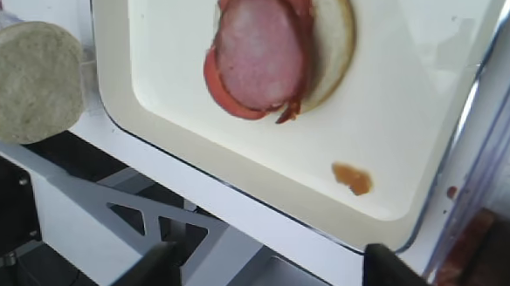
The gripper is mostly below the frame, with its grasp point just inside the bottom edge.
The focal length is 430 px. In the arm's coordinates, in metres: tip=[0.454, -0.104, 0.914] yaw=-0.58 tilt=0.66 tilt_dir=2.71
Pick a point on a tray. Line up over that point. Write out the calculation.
Tray: pixel (387, 124)
Where the gripper would land: (435, 129)
Gap right in the image ~ -0.024 m
Gap up in the image ~ -0.002 m
Image right, in the arm's axes = (cos(yaw), sin(yaw)) = (cos(-0.58), sin(-0.58)) = (0.836, -0.548)
Image up, in the arm's axes = (-sin(yaw), cos(yaw)) = (0.548, 0.836)
Move = gap right * image right + gap up * image up = -0.024 * (0.836, -0.548) + (-0.002) * (0.548, 0.836) = (-0.021, 0.011) m
New position = tip + move = (0.454, -0.104) + (-0.021, 0.011) = (0.433, -0.093) m
Length of the move = sqrt((-0.021)**2 + 0.011**2) = 0.024 m
Already lined up (within 0.02 m)? 0.024 >= 0.02, so no
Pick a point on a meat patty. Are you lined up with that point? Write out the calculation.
Meat patty: pixel (261, 53)
Where the gripper would land: (435, 129)
Gap right in the image ~ -0.080 m
Gap up in the image ~ 0.034 m
Image right, in the arm's axes = (cos(yaw), sin(yaw)) = (cos(-0.58), sin(-0.58)) = (0.836, -0.548)
Image up, in the arm's axes = (-sin(yaw), cos(yaw)) = (0.548, 0.836)
Move = gap right * image right + gap up * image up = -0.080 * (0.836, -0.548) + 0.034 * (0.548, 0.836) = (-0.048, 0.072) m
New position = tip + move = (0.454, -0.104) + (-0.048, 0.072) = (0.406, -0.032) m
Length of the move = sqrt((-0.048)**2 + 0.072**2) = 0.087 m
Lined up (within 0.02 m)? 0.087 >= 0.02, so no
